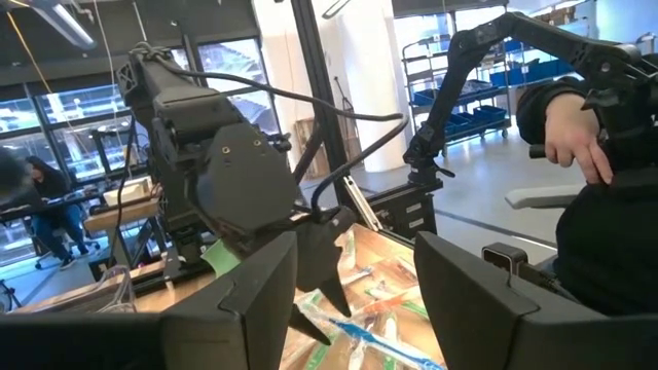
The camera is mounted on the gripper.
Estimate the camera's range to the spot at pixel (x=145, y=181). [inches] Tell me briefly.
The camera is separated from the spot at pixel (x=145, y=181) by 87.9 in.

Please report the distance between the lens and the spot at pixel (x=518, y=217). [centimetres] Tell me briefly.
The distance from the camera to the spot at pixel (x=518, y=217) is 253.1 cm.

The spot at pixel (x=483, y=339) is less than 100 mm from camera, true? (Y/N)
Y

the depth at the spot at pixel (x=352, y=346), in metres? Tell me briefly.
The depth of the spot at pixel (x=352, y=346) is 0.373 m.

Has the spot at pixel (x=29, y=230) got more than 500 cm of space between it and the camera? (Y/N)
N

